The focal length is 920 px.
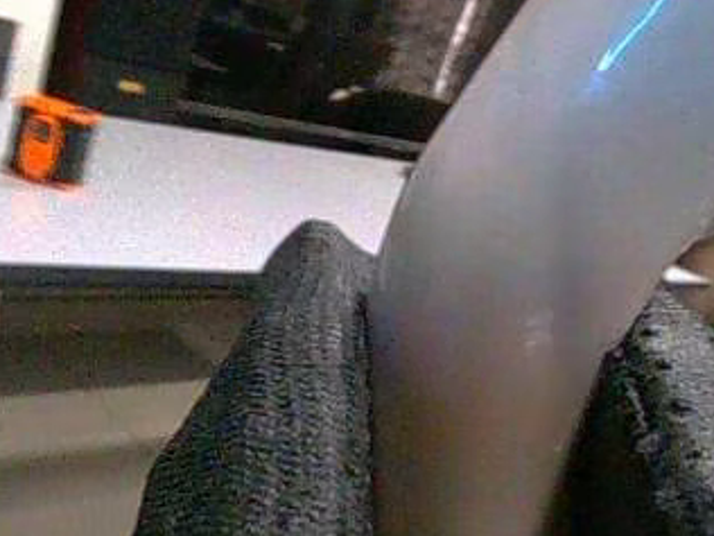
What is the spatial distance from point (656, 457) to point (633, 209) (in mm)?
19

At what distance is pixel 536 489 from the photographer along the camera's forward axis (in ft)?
0.25

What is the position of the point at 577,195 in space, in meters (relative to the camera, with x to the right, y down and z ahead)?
(0.017, -0.006, 0.070)

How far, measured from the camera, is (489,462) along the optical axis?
7.5cm

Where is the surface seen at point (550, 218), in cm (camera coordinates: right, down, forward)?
(1.5, -0.4, 7.1)

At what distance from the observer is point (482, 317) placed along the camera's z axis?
0.239ft

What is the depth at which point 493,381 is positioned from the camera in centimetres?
7.4

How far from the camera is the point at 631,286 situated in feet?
0.24

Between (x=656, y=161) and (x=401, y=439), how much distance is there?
31 mm

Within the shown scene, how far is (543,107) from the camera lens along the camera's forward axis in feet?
0.23

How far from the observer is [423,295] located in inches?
2.98

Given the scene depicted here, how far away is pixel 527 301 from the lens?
2.83 inches

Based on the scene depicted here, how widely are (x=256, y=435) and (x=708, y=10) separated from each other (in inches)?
1.79

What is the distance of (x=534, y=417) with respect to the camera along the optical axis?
75 mm

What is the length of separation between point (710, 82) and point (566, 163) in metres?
0.01

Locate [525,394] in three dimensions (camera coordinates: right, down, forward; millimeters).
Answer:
(14, 10, 74)
